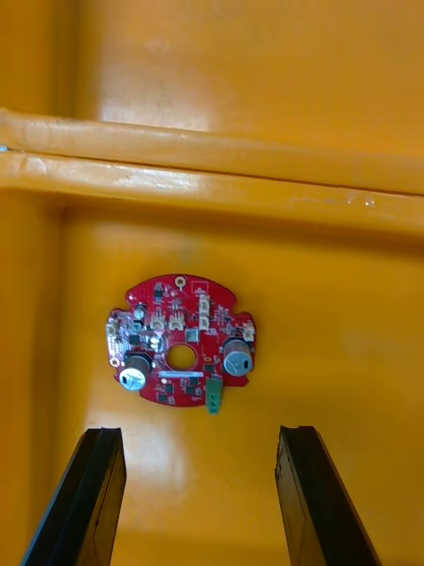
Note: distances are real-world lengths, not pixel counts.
Operator: Tell me how far it is between the point at x=295, y=211 and the point at x=193, y=389.
Robot: 13 cm
Operator: Give a pixel on the board, and its distance along the optical axis in cm. Answer N/A if you can't see it.
Robot: x=181, y=345, 22 cm
